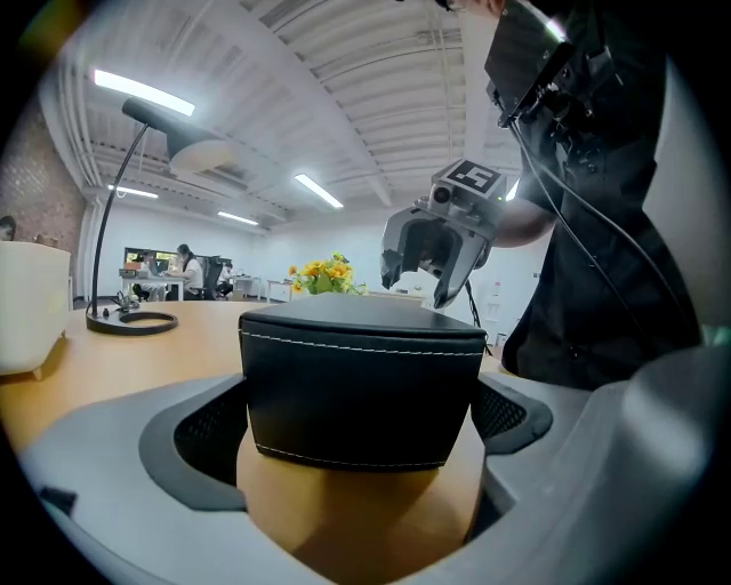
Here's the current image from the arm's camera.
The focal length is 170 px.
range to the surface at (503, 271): 2879 millimetres.
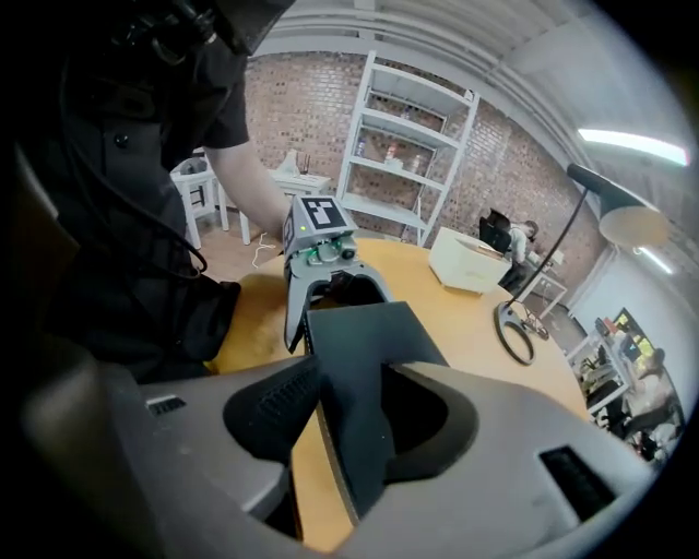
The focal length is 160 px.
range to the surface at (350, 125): 1559 millimetres.
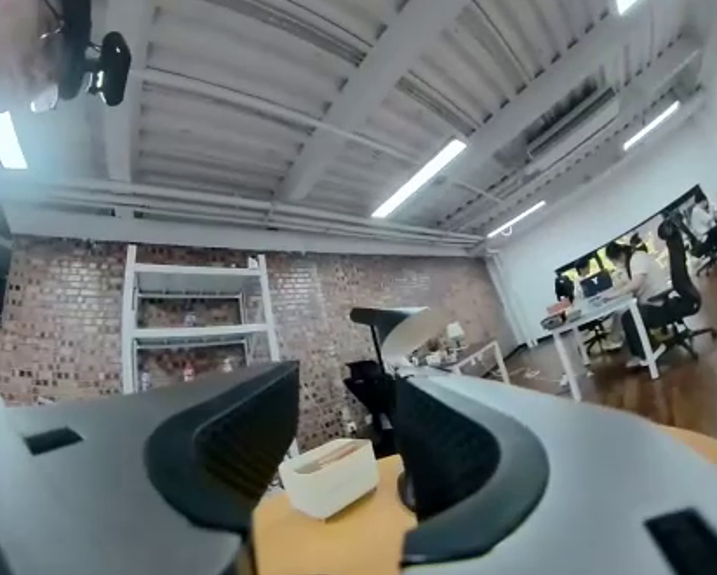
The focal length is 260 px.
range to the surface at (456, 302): 4681 millimetres.
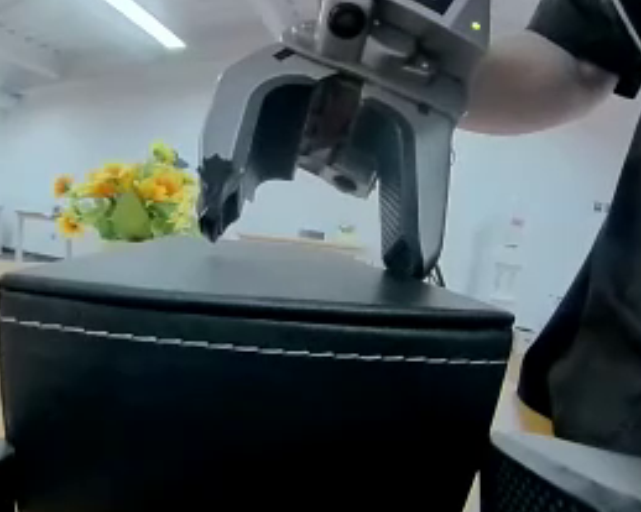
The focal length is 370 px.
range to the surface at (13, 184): 4192 millimetres.
